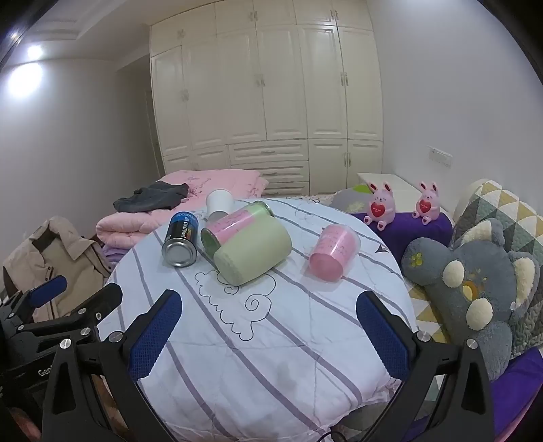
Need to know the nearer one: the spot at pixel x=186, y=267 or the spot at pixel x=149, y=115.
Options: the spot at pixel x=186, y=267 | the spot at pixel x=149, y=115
the spot at pixel x=186, y=267
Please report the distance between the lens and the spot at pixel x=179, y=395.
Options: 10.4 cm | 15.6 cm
15.6 cm
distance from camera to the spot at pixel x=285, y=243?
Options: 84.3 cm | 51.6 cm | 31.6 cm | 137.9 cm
31.6 cm
